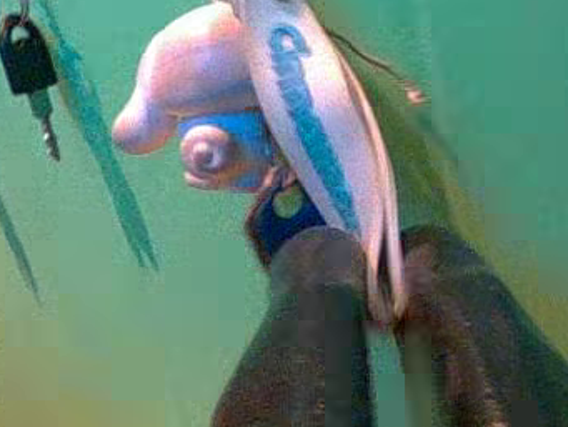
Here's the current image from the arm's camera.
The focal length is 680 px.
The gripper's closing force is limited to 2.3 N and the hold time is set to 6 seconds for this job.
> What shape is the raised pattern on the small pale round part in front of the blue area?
It is a spiral, like a coil or snail shell.
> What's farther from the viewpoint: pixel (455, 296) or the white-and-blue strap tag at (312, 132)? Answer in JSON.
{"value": "white-and-blue strap tag at (312, 132)"}
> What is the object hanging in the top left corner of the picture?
A key with a black head
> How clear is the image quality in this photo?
The image is grainy and somewhat blurry, with a strong green tint.
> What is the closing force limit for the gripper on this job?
The closing force limit is 2.3 N.
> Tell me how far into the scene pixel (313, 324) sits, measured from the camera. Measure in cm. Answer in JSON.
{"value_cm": 7.5}
